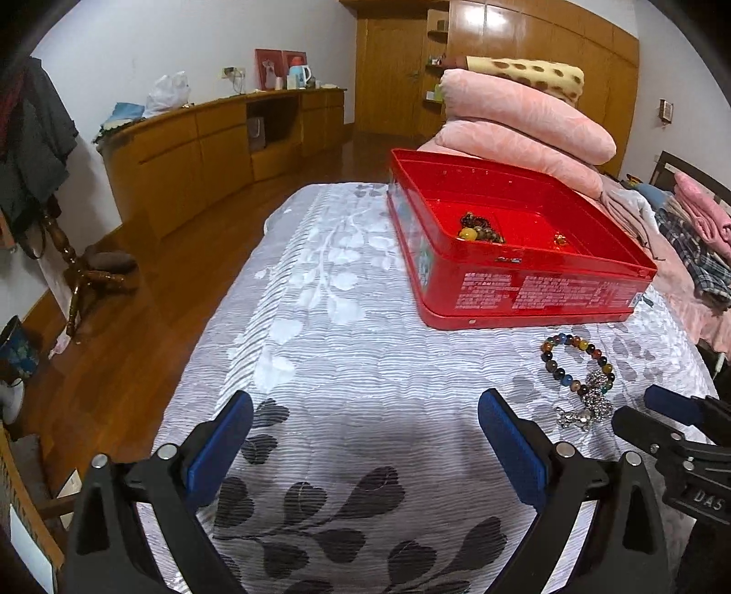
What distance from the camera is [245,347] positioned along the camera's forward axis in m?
0.16

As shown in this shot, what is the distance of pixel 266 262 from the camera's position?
0.23 meters

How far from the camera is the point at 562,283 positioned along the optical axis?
0.518ft

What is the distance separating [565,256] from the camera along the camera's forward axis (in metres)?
0.14

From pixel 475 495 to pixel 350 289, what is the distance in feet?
0.52

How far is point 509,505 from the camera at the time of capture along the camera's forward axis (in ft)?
0.33

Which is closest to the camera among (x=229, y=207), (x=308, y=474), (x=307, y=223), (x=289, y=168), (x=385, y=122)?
(x=308, y=474)

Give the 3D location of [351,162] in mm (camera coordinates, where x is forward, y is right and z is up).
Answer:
(2018, -114, 1183)

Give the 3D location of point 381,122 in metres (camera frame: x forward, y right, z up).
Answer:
(3.178, 0.207, 2.550)

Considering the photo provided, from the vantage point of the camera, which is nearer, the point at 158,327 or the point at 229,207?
the point at 158,327

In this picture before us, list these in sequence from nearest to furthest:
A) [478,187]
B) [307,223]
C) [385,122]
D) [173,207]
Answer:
[307,223] → [478,187] → [173,207] → [385,122]

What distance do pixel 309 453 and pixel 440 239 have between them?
0.13 metres

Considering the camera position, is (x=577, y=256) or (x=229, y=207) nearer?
(x=577, y=256)

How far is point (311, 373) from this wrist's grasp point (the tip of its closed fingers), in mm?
39

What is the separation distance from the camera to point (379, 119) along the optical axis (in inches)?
124.16

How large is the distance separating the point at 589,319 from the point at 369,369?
0.20m

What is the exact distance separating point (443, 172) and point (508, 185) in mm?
100

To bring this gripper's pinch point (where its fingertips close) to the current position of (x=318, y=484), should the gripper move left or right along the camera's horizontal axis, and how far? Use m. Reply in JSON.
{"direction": "left", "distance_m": 0.022}

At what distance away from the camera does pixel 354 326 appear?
0.18m

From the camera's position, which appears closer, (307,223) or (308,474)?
(308,474)

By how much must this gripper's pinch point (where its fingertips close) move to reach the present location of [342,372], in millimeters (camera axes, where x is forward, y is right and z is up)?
(27, -13, 0)

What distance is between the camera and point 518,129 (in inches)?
26.32

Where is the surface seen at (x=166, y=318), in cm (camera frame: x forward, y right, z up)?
(84.6, -73.4, -2.6)

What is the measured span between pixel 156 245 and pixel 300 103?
144.8cm

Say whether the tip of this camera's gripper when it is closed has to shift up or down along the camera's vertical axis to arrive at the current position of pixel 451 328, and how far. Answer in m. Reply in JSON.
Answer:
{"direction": "up", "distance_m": 0.023}

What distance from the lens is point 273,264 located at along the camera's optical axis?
0.23 m

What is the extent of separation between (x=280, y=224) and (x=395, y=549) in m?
0.29
